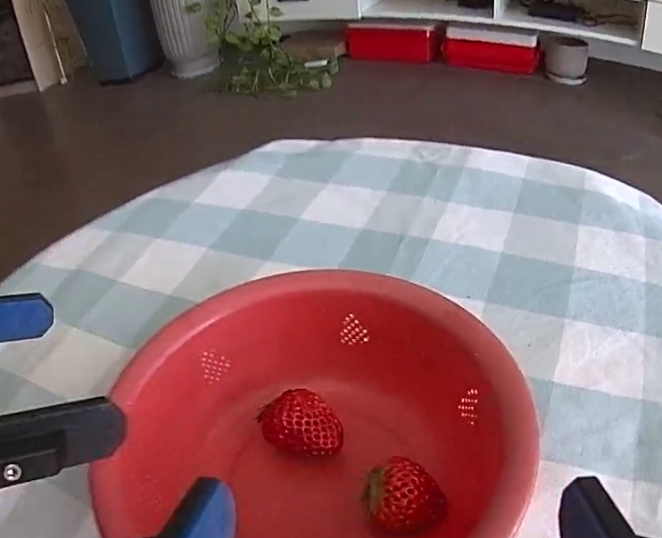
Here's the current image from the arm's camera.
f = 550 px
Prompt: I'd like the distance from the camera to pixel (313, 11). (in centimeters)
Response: 190.0 cm

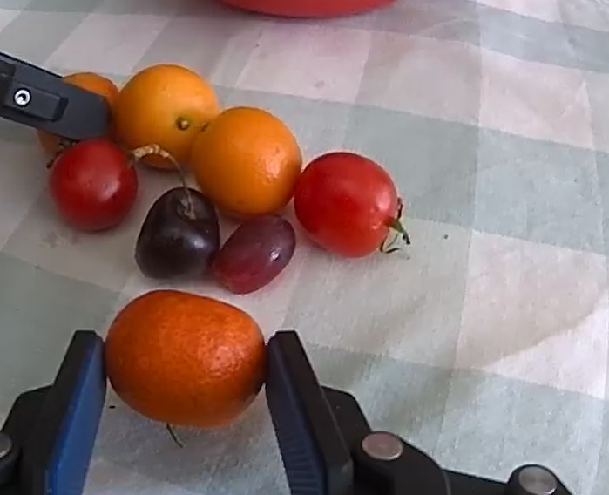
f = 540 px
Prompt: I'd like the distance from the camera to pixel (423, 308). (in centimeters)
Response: 16.3 cm

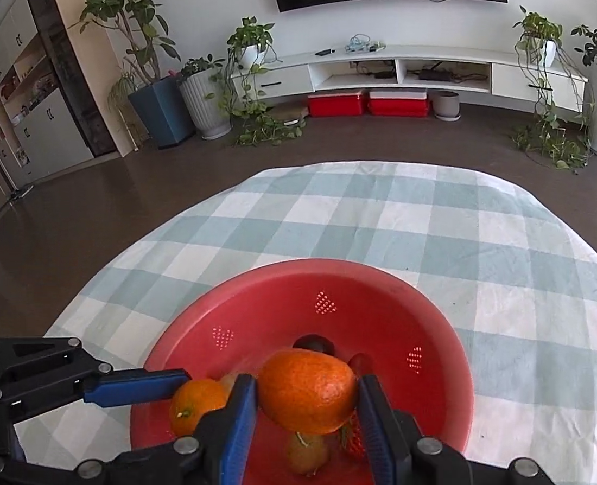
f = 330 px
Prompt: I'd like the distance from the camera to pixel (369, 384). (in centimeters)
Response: 10.4 cm

